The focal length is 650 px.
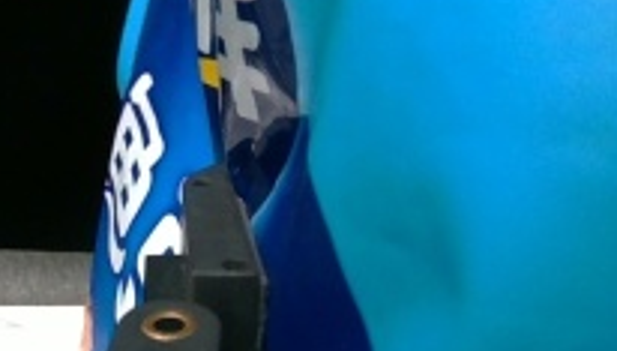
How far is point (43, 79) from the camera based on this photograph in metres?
0.79

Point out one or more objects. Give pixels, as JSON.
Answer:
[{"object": "pouch", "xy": [507, 184]}]

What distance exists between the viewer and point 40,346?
28.4 cm

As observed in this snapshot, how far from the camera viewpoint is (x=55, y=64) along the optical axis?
785mm

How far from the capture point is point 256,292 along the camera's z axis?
7.6cm
